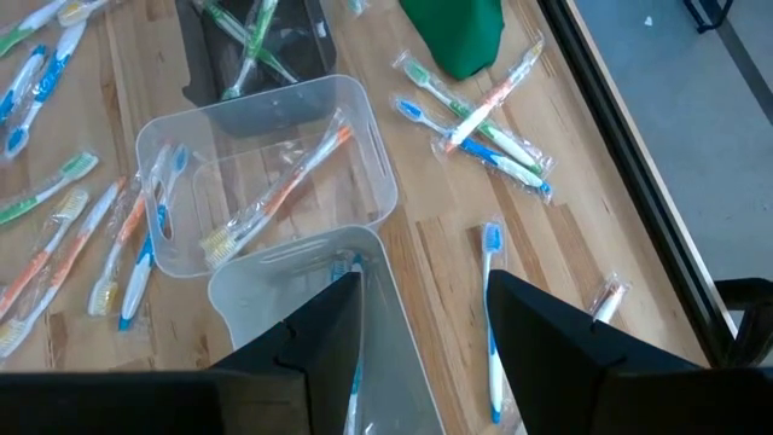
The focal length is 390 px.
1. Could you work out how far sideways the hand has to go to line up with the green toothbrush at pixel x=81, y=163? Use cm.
32.5 cm to the left
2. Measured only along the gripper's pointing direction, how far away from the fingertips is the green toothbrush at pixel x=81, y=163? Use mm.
284 mm
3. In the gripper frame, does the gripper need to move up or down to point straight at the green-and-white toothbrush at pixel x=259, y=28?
up
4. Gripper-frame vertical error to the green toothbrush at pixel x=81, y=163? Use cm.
3.0 cm down
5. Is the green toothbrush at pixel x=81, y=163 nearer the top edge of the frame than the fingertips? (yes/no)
yes
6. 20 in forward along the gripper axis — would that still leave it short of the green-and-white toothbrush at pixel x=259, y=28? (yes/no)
no
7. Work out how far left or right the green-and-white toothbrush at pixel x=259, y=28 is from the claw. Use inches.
6.4 in to the left
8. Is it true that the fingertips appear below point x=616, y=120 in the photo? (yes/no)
yes
